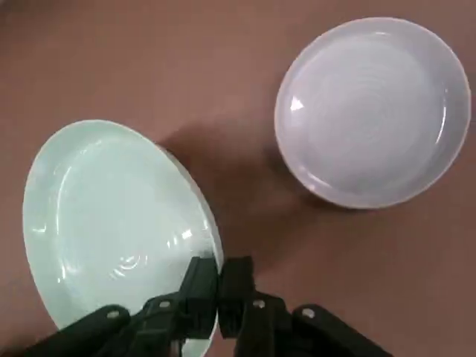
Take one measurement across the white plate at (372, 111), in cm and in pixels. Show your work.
Real size ~ 18.5 cm
Edge pixels: (372, 18), (372, 207)
Size in pixels = 207 - 18 = 189 px
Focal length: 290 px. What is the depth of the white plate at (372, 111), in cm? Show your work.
Depth = focal length * real size / size in pixels = 290 * 18.5 / 189 = 28.4 cm
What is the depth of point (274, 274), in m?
0.337
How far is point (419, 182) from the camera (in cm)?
29.2
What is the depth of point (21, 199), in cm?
36.4
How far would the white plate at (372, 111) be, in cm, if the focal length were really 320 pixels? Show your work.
Depth = focal length * real size / size in pixels = 320 * 18.5 / 189 = 31.3 cm
